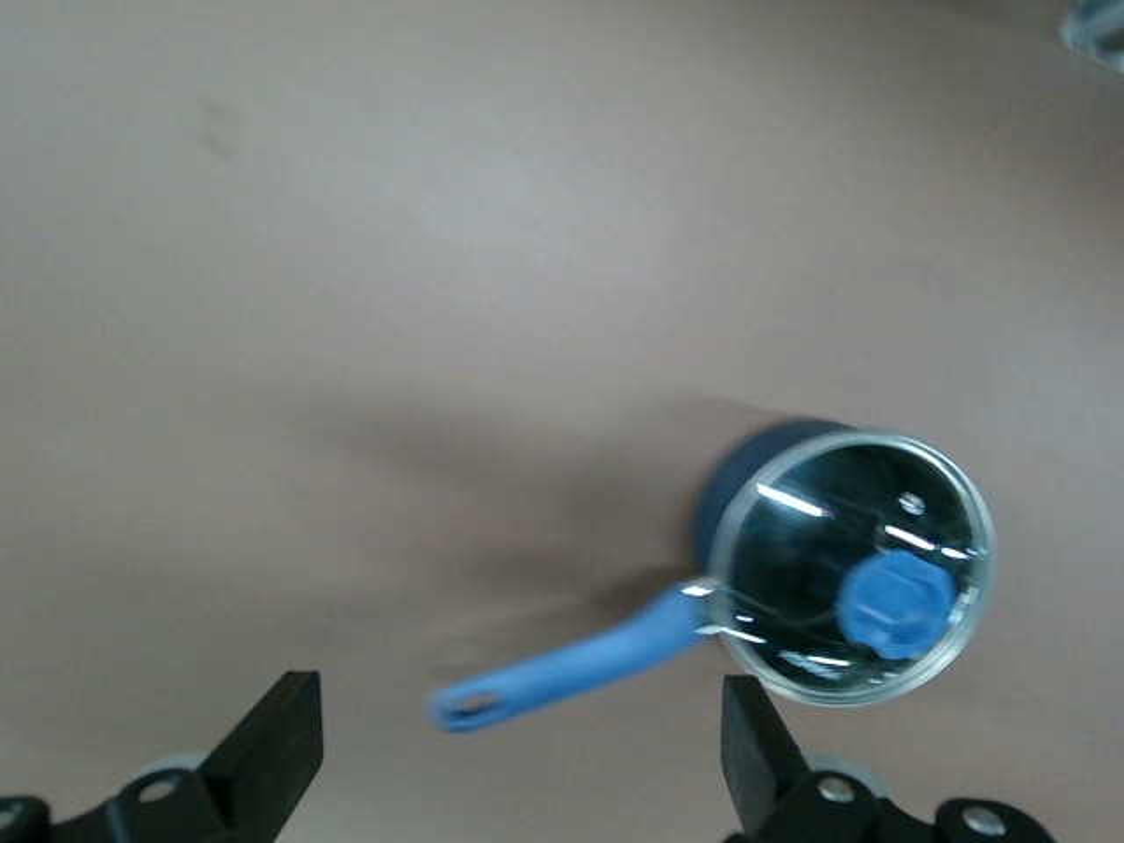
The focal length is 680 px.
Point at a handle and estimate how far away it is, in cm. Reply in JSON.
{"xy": [564, 662], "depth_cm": 39.1}
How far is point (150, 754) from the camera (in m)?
0.480
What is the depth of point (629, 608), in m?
0.491
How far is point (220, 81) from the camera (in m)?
0.407
